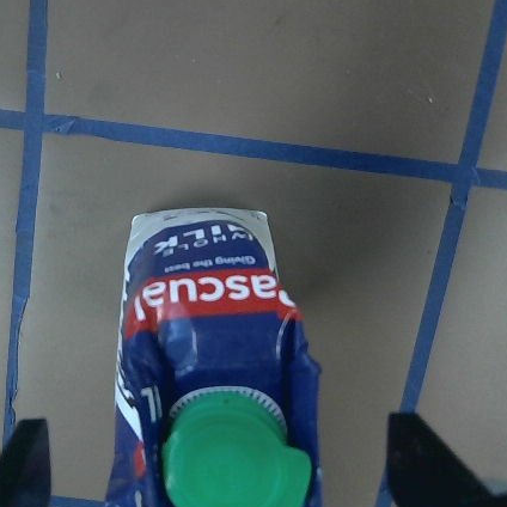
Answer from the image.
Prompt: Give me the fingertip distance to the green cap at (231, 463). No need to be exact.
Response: 3 centimeters

